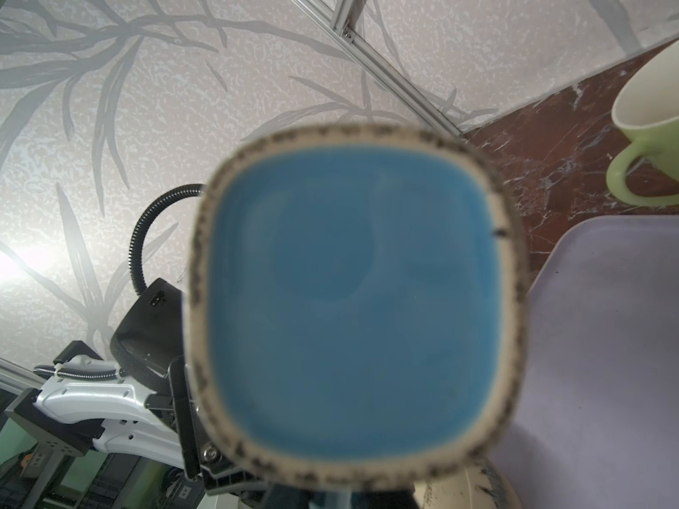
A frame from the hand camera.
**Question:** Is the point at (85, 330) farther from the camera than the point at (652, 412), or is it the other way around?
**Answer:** the point at (85, 330)

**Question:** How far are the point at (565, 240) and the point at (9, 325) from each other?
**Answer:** ~1.029 m

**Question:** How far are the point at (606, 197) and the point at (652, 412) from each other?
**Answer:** ~0.212 m

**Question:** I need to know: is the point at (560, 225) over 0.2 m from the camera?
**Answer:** yes

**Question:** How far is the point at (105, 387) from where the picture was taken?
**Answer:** ~0.317 m

